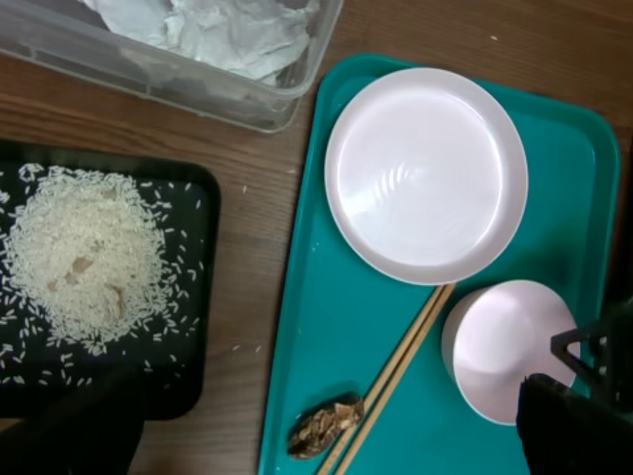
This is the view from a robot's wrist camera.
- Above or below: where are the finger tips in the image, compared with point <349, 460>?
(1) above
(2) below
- 1
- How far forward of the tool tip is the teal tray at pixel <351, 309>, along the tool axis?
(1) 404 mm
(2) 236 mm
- 2
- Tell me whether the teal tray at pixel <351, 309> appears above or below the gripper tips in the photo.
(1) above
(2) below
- 1
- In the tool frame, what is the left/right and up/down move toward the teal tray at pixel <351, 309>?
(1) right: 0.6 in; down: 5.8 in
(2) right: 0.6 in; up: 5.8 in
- 1
